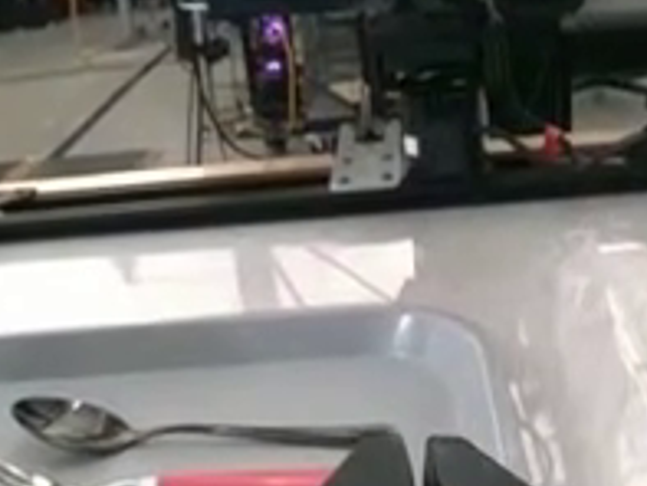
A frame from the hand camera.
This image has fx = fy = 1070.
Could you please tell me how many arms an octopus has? An octopus has eight arms.
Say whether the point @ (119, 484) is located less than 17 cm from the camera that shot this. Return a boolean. False
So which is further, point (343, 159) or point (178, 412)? Point (343, 159)
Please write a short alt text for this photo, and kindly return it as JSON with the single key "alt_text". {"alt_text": "A metal spoon in a grey tray, with black gripper fingers at the bottom edge and equipment in the background."}
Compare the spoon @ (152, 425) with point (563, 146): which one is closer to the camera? The spoon @ (152, 425)
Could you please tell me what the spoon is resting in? The spoon is resting in a grey tray.
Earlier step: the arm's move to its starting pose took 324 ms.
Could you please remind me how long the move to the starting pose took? 324 ms
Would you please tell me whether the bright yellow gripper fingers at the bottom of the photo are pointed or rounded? The gripper fingers are black, not yellow.
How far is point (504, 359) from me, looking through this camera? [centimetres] 50.9 cm
